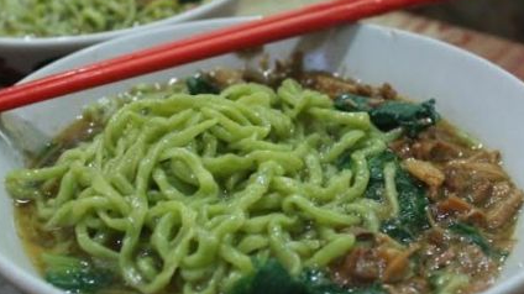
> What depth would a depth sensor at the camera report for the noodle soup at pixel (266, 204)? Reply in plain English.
The depth is 35 centimetres.
